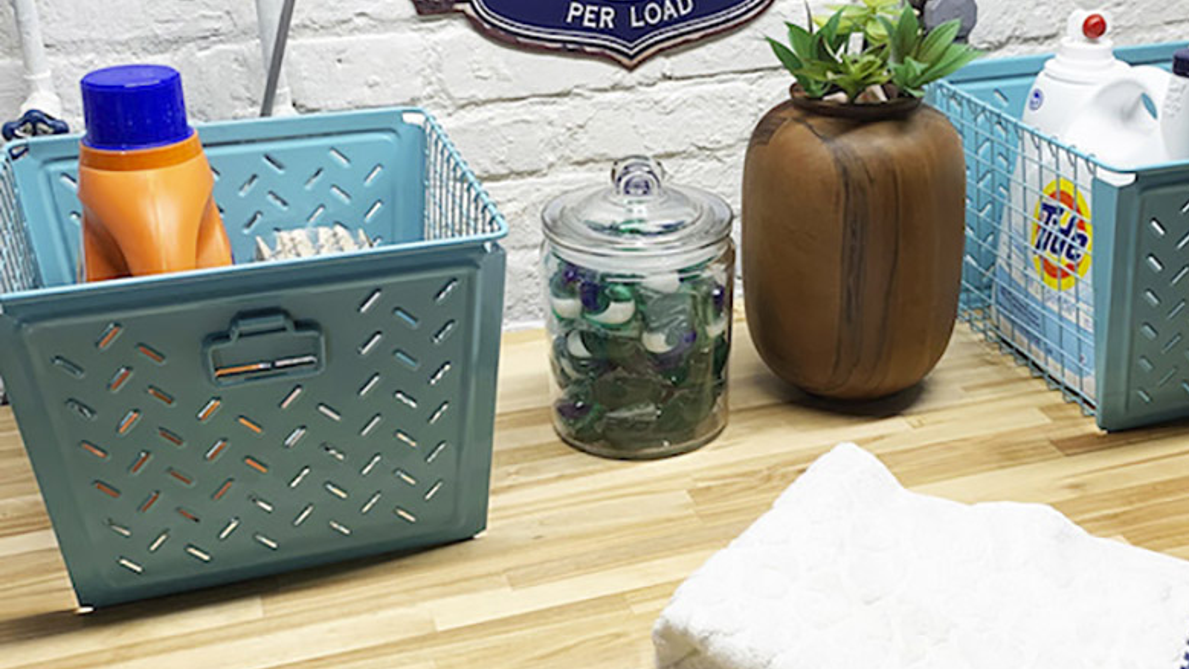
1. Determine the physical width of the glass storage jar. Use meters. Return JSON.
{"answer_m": 0.13}
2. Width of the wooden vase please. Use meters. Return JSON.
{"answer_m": 0.16}
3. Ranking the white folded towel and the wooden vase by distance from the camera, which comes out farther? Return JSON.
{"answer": "wooden vase"}
